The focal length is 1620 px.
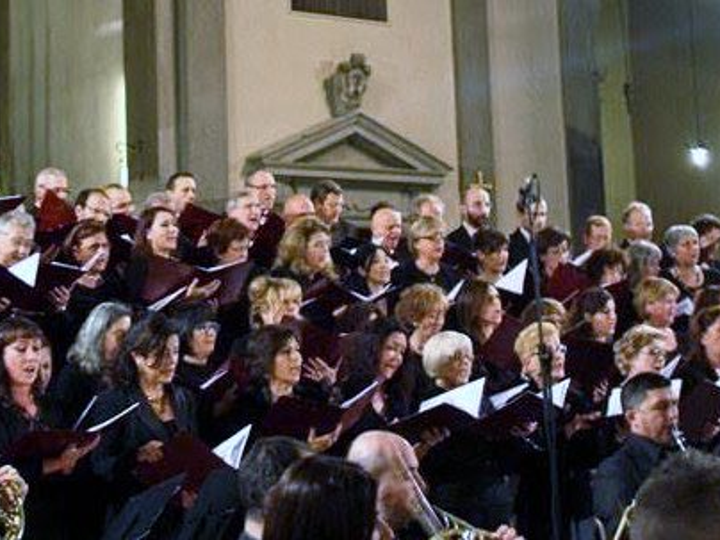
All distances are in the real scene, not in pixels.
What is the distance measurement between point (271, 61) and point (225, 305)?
4.24 m

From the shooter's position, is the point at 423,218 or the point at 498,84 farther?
the point at 498,84

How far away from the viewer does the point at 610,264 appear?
7.45 m

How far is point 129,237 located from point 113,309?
135 centimetres

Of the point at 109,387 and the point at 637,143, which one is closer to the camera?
the point at 109,387

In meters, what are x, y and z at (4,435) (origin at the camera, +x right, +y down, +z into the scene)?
(-0.98, 0.46, 4.42)

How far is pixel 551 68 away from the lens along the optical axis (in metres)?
11.1

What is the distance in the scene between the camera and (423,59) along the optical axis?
10797 millimetres

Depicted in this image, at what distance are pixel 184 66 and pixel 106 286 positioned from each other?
3987 mm

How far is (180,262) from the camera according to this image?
591 cm

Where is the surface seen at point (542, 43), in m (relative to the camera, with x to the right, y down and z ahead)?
(1.24, -1.54, 11.16)

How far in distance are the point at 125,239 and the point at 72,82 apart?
5.41 metres

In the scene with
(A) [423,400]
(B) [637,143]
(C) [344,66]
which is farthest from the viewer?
(B) [637,143]

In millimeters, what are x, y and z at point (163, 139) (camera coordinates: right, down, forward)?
(-1191, -789, 9763)

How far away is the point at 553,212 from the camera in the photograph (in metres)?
10.9

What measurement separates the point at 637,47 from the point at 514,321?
10.9 metres

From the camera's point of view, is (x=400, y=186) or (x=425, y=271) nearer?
(x=425, y=271)

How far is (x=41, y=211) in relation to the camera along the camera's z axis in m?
6.18

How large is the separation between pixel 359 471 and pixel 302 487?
0.10 m

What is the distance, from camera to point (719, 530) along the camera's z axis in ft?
8.05

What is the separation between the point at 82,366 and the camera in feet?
16.3

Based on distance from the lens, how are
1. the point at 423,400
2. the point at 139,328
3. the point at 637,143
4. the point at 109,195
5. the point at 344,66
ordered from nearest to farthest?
the point at 139,328
the point at 423,400
the point at 109,195
the point at 344,66
the point at 637,143

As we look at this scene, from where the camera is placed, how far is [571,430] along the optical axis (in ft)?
19.0
